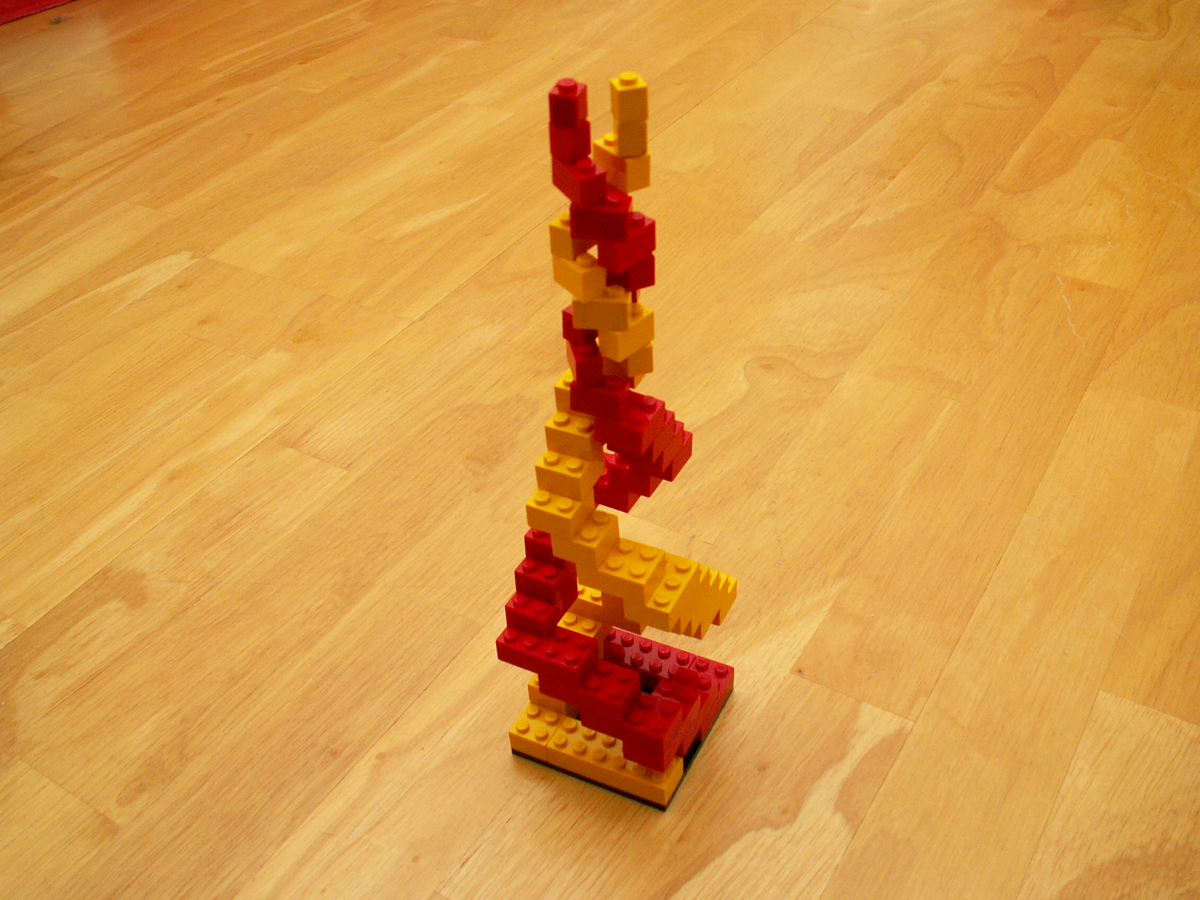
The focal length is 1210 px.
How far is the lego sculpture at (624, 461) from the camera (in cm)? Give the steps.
Opposite edges: (637, 76), (602, 784)
True size ≈ 22.8 cm
Apparent size = √((637 − 602)² + (784 − 76)²) = 709 px
Distance = focal length × true size ÷ apparent size = 1210 × 22.8 ÷ 709 = 38.9 cm
